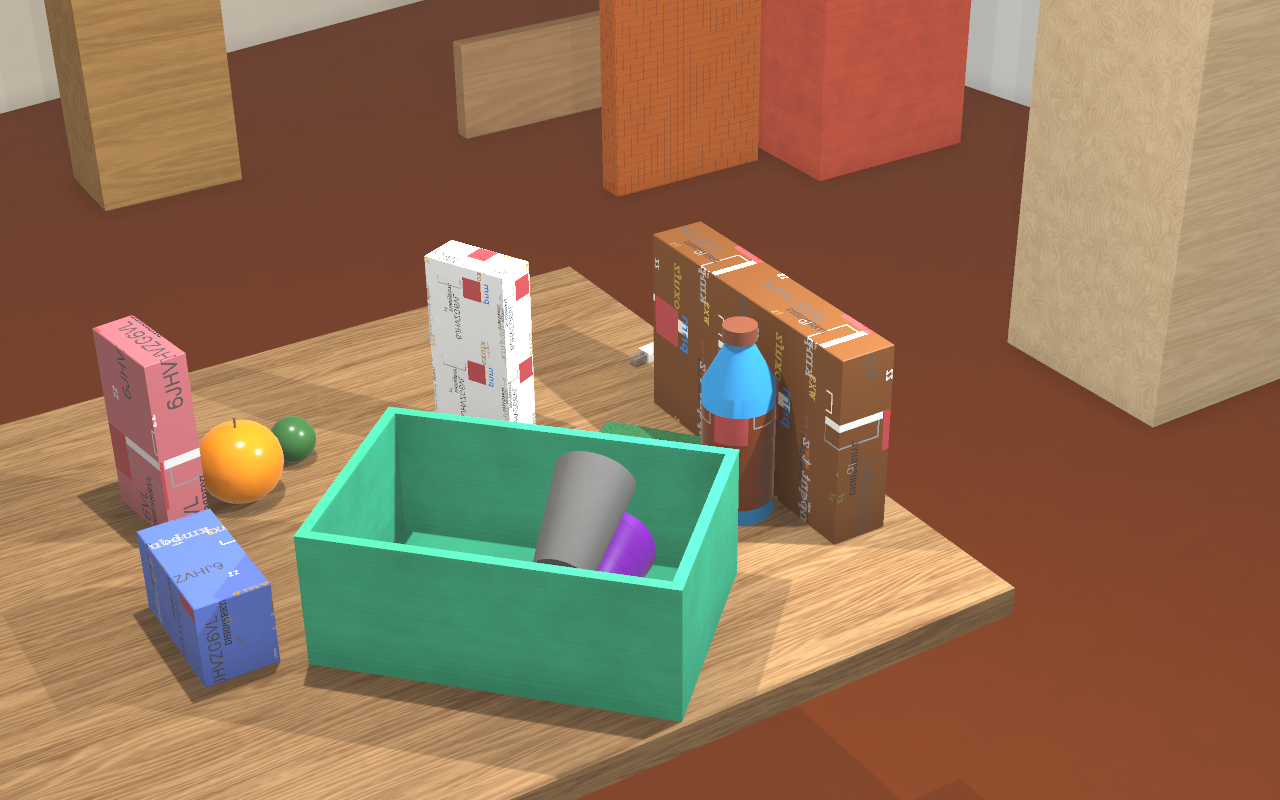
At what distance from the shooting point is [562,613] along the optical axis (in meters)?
1.413

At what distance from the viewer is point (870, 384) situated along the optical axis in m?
1.576

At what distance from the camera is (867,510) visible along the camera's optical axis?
164.0 cm

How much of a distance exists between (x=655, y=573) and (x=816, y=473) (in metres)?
0.163

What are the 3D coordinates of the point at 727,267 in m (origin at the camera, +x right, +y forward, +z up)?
(0.077, 1.699, 0.117)

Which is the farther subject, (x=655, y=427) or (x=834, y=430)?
(x=655, y=427)

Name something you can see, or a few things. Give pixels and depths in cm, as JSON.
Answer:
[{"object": "box", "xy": [480, 333], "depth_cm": 171.1}, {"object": "ball", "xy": [295, 438], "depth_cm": 173.6}]

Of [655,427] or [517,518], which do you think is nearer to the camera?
[517,518]

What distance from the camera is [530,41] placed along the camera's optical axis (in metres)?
4.299

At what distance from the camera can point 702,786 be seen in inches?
95.86

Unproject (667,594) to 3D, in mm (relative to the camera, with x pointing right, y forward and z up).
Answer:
(20, 1381, -140)

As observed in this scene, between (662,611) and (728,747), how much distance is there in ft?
3.787

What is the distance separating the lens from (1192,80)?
2902 millimetres

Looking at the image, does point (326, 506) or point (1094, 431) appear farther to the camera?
point (1094, 431)

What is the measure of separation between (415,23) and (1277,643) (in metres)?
3.071

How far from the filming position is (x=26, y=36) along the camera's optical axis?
4464 millimetres

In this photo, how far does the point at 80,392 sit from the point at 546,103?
4.795ft

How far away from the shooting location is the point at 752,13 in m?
4.016
